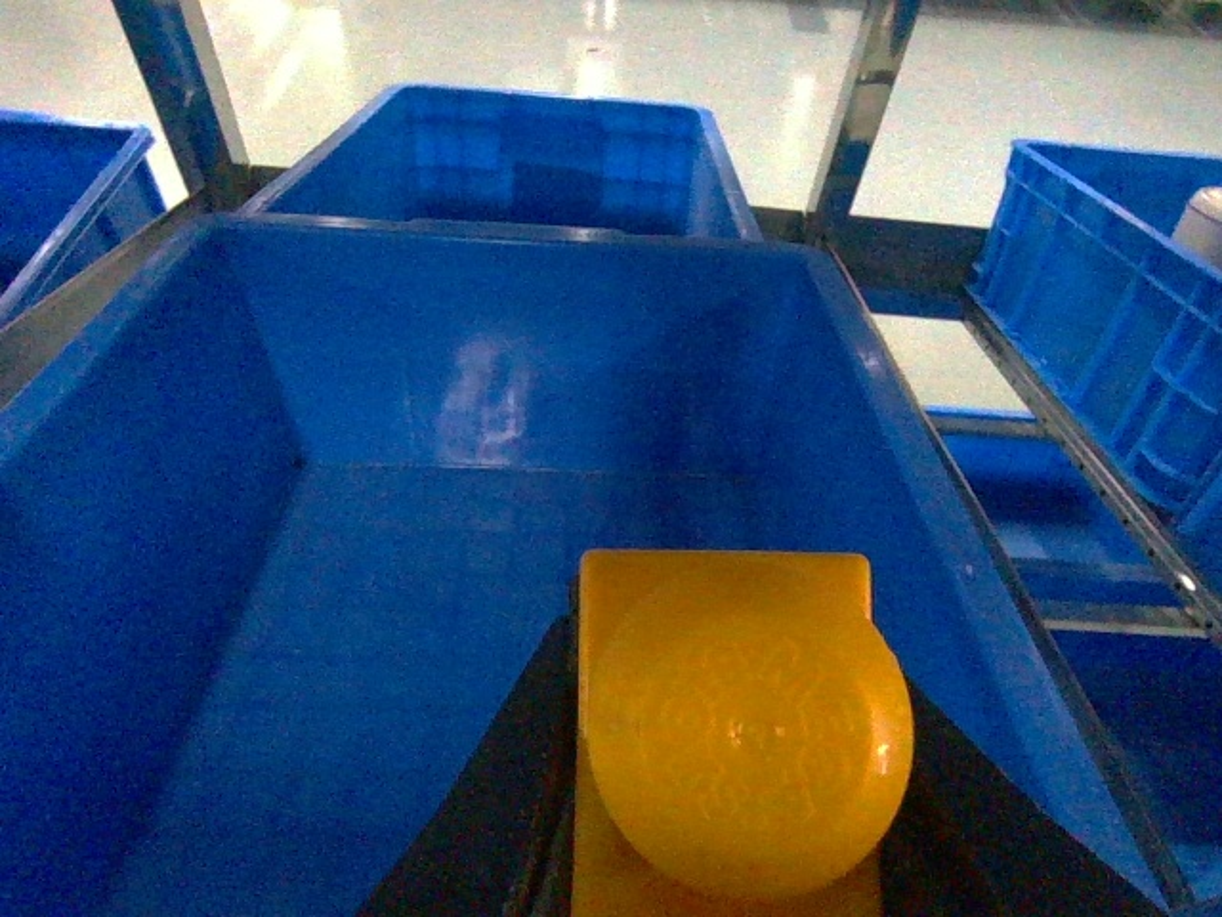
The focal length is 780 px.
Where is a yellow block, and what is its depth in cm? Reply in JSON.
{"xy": [745, 715], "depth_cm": 6.4}
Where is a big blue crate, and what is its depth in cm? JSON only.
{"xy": [430, 151], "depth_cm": 80.7}
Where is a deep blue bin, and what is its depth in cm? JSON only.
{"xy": [312, 482], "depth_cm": 50.9}
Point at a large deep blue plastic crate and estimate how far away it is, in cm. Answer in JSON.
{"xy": [1110, 306], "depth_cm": 63.8}
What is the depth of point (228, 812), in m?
0.34
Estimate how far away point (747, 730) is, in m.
0.06
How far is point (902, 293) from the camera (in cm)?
89.9
